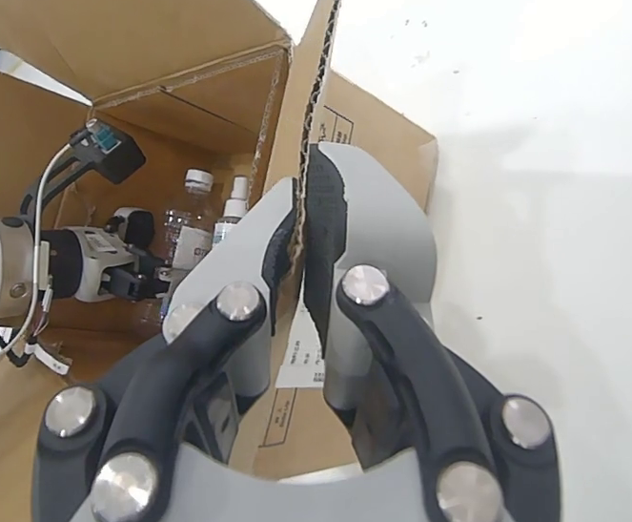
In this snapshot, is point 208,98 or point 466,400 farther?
point 208,98

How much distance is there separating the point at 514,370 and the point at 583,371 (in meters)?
0.039

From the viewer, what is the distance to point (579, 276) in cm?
27.1

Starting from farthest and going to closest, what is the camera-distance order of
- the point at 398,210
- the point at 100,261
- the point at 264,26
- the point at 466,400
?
the point at 100,261 > the point at 264,26 > the point at 398,210 > the point at 466,400

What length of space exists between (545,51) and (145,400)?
0.340 m

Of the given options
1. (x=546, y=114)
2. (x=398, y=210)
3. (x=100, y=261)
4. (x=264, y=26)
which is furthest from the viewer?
(x=100, y=261)

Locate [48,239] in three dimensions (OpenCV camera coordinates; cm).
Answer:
(-21.1, -1.5, 35.5)

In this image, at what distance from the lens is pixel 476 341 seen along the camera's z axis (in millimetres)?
308

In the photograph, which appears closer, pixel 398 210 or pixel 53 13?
pixel 398 210

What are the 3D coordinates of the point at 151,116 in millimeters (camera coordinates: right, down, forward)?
(-154, -129, 403)

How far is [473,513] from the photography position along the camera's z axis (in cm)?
5.9

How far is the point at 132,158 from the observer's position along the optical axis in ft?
1.208

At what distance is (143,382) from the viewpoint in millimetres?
72

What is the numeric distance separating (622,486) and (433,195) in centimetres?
20.4

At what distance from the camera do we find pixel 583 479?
0.258 m

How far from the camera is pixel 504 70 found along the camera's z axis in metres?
0.320

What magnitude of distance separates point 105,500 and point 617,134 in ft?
1.020

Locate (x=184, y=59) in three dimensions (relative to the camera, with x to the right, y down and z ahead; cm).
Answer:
(-9.2, -13.5, 29.3)

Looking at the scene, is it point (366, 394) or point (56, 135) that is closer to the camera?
point (366, 394)

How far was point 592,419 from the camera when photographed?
258 mm

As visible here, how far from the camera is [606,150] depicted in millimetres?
268

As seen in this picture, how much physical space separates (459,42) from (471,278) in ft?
0.627

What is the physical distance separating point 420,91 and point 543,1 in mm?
113
